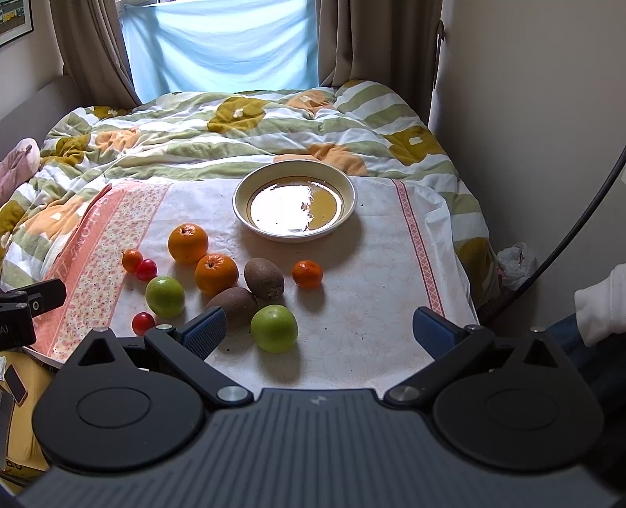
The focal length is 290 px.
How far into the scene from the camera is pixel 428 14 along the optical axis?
1015mm

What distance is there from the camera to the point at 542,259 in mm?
665

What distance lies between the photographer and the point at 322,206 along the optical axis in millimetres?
478

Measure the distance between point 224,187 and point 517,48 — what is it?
991 mm

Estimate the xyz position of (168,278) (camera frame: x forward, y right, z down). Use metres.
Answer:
(0.336, -0.189, 0.048)

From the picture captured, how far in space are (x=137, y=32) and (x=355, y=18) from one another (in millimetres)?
1246

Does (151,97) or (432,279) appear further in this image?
(151,97)

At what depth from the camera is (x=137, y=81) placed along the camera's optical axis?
4.431ft

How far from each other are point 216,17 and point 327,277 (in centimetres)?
157.8

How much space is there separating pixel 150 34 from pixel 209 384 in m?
1.892

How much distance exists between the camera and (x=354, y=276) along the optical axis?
39.4 cm

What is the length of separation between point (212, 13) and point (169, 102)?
565 mm

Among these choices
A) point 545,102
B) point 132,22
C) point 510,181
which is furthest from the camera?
point 132,22

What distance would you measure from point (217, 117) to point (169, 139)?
0.217m

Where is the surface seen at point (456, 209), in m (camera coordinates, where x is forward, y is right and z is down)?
(0.704, 0.368, -0.081)

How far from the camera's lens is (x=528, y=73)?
2.005 ft

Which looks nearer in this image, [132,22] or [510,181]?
[510,181]

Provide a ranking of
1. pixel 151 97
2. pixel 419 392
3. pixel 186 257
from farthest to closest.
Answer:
pixel 151 97, pixel 186 257, pixel 419 392

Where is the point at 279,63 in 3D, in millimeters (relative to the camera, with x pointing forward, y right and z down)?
(1408, -204, -988)

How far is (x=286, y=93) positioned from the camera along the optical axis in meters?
1.300

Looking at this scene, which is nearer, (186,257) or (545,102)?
(186,257)

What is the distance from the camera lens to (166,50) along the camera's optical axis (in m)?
1.262

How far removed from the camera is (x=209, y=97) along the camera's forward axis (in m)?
1.149
